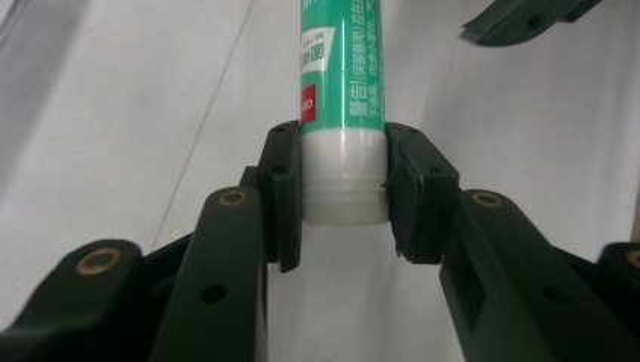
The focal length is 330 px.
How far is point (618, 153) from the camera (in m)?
0.159
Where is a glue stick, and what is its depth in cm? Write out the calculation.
Pixel: (340, 56)
Opposite edges: (300, 113), (383, 111)
Span in pixels = √((383 - 300)² + (113 - 111)²) = 83 px
Real span ≈ 2.1 cm
Distance from the camera = focal length · real span / span in pixels = 330 · 2.1 / 83 = 8.3 cm
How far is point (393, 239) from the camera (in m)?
0.136
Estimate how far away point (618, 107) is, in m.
0.162
